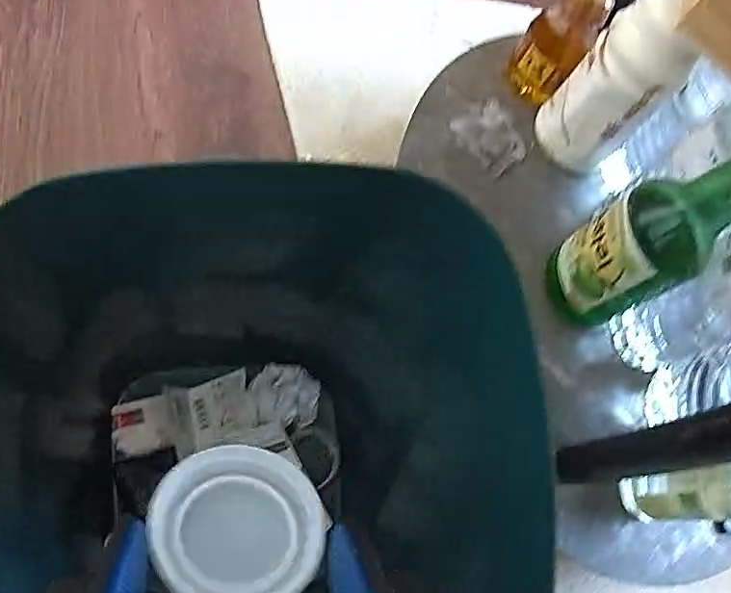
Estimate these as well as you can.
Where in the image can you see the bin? 240,324
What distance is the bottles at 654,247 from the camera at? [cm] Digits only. 30.4
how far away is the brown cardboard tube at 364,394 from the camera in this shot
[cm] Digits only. brown cardboard tube not visible
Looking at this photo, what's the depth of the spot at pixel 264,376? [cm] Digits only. 43.5
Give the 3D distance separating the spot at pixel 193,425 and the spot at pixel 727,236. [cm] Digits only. 38.4
